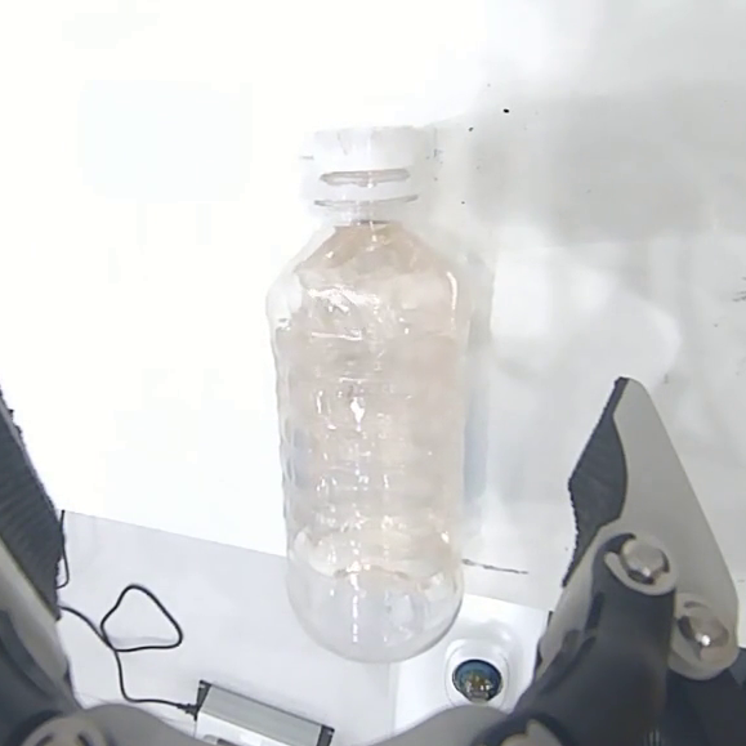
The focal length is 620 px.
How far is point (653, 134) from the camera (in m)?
0.19
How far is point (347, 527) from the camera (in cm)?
21.6
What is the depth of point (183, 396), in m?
0.27
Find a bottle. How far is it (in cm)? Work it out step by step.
Pixel: (370, 317)
Edges: (278, 401), (466, 388)
Size in pixels = sqrt((466 - 278)^2 + (401 - 388)^2) = 188 px
Physical size: about 6.3 cm
Depth = focal length * physical size / size in pixels = 620 * 6.3 / 188 = 20.8 cm
